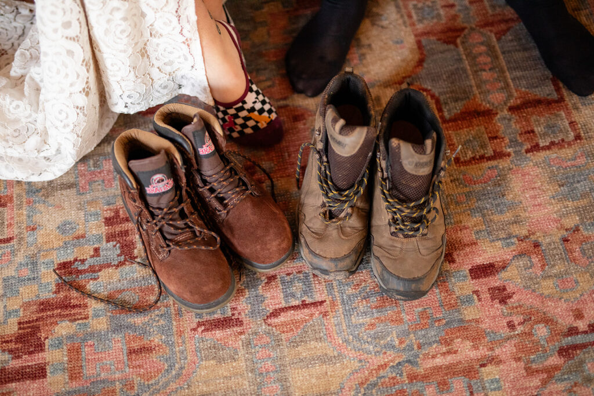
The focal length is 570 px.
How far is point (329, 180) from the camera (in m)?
0.766
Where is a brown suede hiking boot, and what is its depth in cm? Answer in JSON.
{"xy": [409, 199], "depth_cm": 74.9}
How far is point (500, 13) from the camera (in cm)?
99.4
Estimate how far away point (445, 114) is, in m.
0.931
